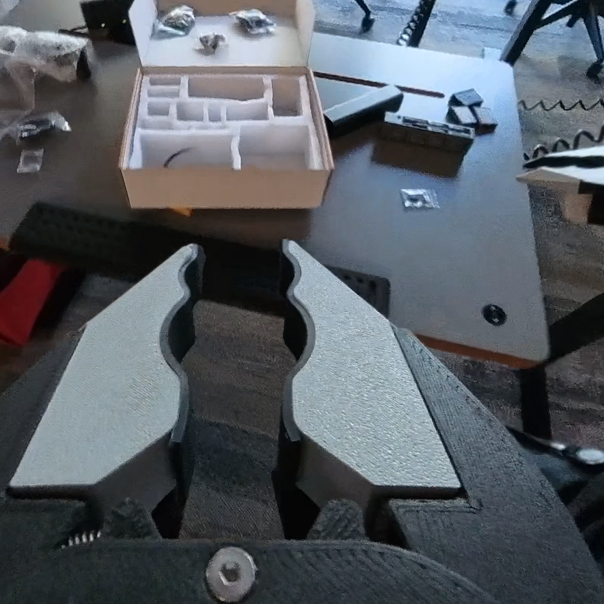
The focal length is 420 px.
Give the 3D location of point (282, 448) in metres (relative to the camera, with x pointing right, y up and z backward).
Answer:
(-0.005, -0.028, -0.081)

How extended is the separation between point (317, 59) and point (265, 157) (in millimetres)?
365

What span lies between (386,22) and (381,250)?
2201 mm

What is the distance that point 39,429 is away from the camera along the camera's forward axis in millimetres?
67

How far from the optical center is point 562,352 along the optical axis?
1.311 m

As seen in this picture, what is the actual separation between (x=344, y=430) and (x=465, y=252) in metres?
0.720

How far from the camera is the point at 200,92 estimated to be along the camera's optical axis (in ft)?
2.540

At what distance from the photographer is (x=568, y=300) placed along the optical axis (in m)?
1.607

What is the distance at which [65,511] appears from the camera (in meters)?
0.058

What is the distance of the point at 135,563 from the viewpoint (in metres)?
0.050

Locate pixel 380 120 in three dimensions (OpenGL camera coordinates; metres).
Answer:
(0.150, 0.379, -0.872)

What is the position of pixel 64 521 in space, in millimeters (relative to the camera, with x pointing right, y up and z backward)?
(-34, -31, -57)

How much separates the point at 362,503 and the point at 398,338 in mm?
39

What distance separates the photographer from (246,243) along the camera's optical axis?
68.3 centimetres

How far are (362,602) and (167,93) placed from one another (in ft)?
2.765

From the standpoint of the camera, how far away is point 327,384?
8.3 cm

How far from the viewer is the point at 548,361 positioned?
54.02 inches
